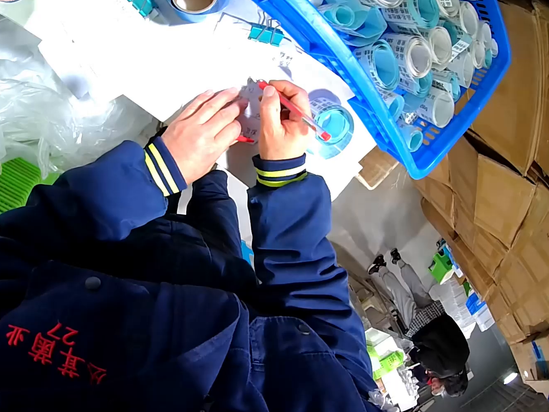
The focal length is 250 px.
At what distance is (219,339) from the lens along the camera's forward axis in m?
0.16

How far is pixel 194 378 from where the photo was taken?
122 millimetres

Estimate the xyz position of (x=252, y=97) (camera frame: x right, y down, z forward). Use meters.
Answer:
(-0.026, -0.146, 0.320)

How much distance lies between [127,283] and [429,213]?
86.88 inches

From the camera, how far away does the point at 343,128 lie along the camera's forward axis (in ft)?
1.14

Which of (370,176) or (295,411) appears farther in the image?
(370,176)

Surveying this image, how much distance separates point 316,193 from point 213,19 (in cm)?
25.1

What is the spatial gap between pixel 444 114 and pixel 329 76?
8.70 inches

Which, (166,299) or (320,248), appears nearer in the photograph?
(166,299)

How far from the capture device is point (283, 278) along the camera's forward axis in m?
0.32

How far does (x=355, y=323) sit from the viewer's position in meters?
0.30

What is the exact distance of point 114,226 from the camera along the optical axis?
24.1cm

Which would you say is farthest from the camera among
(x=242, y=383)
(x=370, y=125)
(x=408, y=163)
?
(x=370, y=125)

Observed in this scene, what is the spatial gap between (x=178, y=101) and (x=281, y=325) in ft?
0.95

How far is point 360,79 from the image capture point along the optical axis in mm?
247

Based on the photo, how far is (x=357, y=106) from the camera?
35.6 cm

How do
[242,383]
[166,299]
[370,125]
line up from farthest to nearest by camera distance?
[370,125] > [166,299] > [242,383]

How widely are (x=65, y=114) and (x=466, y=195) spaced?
1.37m

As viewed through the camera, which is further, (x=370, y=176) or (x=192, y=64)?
(x=370, y=176)

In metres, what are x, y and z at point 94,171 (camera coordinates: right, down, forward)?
(-0.189, -0.039, 0.218)

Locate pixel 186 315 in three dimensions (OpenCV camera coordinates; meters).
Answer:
(-0.067, 0.086, 0.176)

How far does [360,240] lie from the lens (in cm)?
192.4

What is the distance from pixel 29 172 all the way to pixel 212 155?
0.79m
